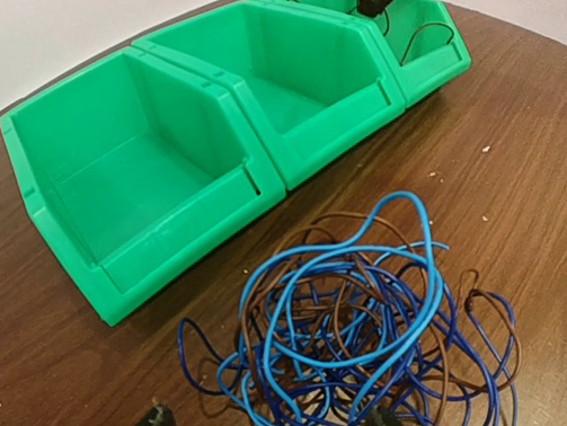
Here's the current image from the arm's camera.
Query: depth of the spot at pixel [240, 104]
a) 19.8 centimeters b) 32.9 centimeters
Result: a)
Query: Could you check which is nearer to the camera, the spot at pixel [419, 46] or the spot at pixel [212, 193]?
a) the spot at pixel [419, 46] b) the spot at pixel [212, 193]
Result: b)
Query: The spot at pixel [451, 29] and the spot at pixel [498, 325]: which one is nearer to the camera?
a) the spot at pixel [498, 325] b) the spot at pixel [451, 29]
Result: a)
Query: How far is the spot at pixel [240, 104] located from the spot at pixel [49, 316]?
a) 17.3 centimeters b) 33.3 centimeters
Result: a)
